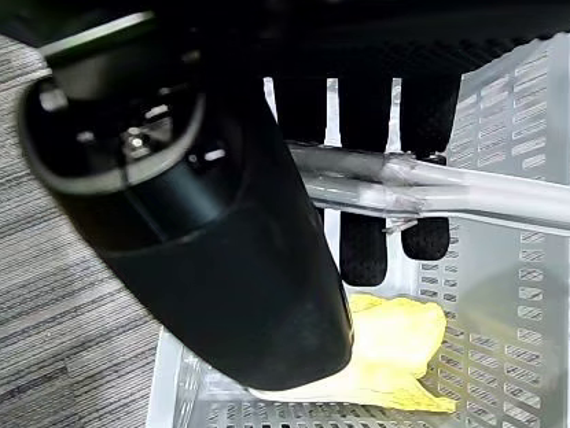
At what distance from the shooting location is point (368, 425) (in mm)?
341

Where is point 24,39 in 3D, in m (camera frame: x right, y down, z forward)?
(-0.031, -0.021, 0.054)

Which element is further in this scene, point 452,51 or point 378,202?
point 378,202

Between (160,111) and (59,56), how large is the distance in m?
0.01

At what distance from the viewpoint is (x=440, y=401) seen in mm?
361

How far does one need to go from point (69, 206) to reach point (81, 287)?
0.64m

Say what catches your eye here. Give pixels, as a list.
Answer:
- yellow vegetable (379, 343)
- white mesh basket (523, 317)

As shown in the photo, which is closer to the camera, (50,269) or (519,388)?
(519,388)

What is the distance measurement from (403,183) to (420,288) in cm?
37.0

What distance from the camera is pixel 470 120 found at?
36.1 centimetres

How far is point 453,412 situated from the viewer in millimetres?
351

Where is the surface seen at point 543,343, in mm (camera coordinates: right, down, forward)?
(185, 93, 279)

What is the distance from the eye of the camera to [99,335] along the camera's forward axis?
608 millimetres

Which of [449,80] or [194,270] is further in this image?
[449,80]

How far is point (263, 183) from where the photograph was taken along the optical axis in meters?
0.06

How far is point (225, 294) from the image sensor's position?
0.217 ft

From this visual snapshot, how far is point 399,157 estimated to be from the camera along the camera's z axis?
0.10 metres

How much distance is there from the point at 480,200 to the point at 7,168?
0.78 m
